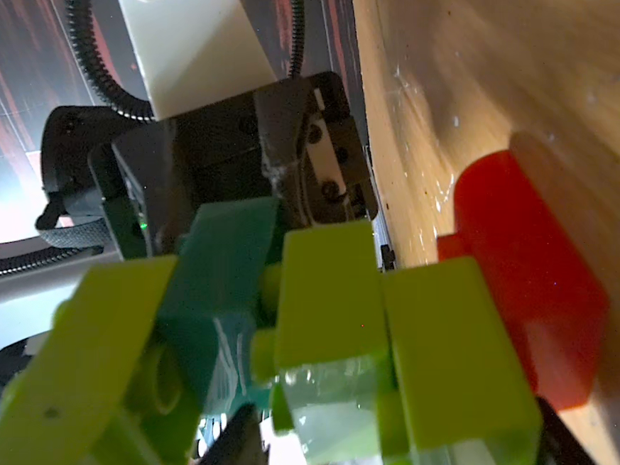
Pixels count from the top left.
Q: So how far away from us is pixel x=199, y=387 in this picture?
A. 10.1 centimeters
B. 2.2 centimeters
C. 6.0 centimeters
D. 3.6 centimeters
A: A. 10.1 centimeters
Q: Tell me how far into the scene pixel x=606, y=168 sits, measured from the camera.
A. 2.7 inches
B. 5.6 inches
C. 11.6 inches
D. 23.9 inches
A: A. 2.7 inches
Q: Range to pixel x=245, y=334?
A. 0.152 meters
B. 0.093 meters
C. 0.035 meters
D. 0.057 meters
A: B. 0.093 meters
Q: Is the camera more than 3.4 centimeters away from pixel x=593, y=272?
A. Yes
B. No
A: A. Yes
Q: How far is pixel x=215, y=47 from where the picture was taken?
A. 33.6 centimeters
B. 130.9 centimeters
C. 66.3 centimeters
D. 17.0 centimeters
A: D. 17.0 centimeters
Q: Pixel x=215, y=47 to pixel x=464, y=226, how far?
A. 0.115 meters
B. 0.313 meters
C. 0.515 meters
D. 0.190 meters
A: A. 0.115 meters
